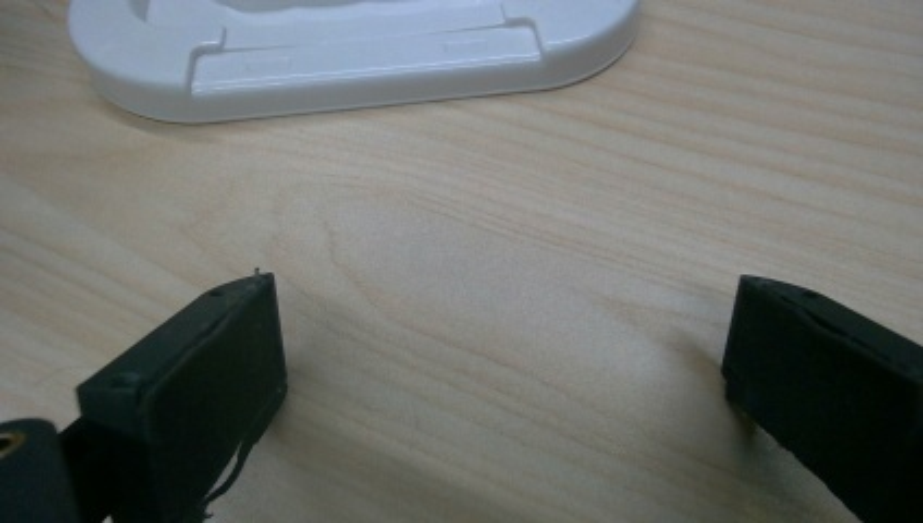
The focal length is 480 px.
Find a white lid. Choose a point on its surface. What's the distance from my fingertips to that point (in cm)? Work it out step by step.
Where the fingertips would meet: pixel (498, 288), depth ≈ 11.2 cm
White lid: pixel (197, 59), depth ≈ 12.6 cm
Ahead = object depth − fingertip depth = 12.6 − 11.2 = 1.4 cm
Right of the fingertips ≈ -8.0 cm
Down from the fingertips ≈ -6.1 cm
Total distance = √(ahead² + right² + down²) = √(1.4² + (-8.0)² + (-6.1)²) = 10.2 cm
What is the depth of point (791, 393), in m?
0.071
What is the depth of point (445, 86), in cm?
12.9
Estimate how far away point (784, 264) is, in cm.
10.9
